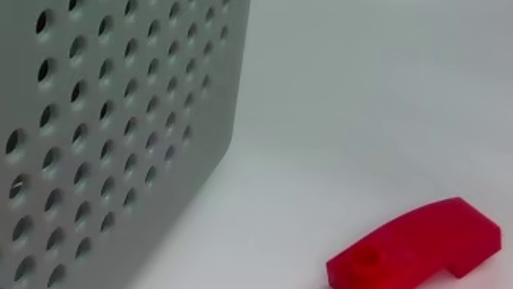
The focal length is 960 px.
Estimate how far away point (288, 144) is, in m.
0.316
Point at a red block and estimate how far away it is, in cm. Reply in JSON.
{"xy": [442, 236], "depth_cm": 26.0}
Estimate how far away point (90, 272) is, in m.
0.219
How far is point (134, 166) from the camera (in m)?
0.225
